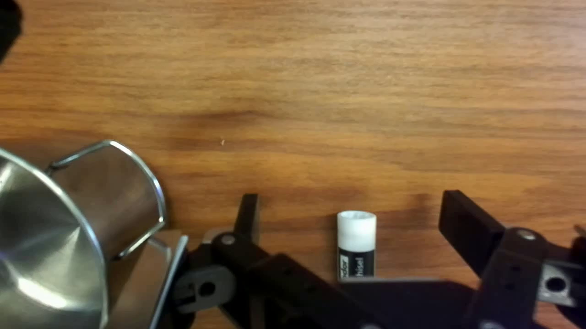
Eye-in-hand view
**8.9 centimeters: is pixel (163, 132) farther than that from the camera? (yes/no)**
yes

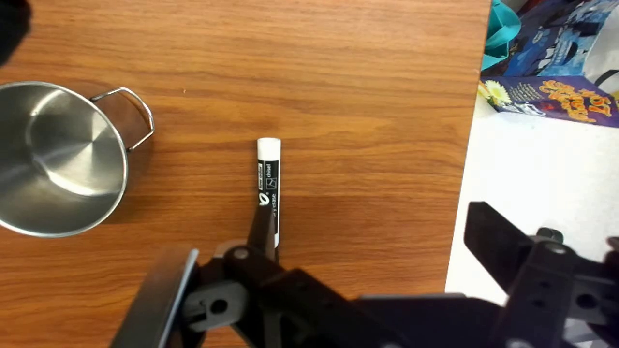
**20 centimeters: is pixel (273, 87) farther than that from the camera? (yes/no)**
yes

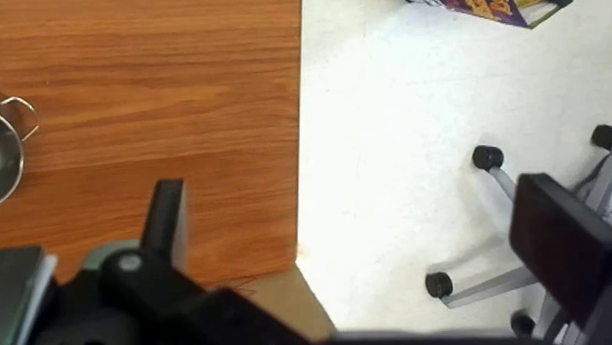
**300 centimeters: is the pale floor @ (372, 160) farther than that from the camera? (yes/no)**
no

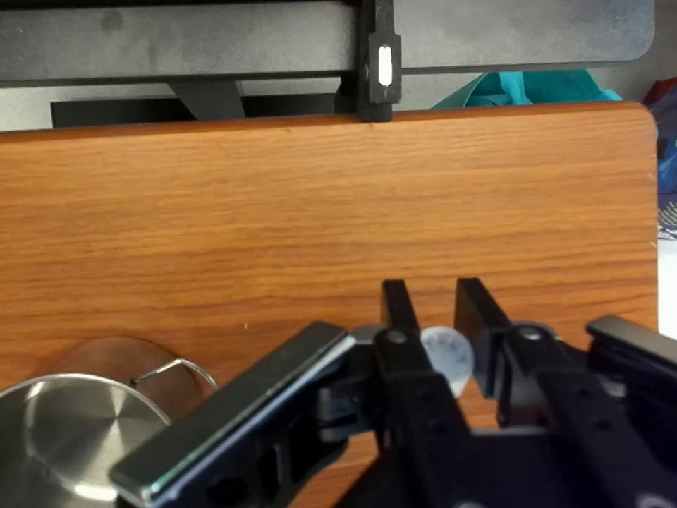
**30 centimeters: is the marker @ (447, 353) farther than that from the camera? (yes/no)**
no

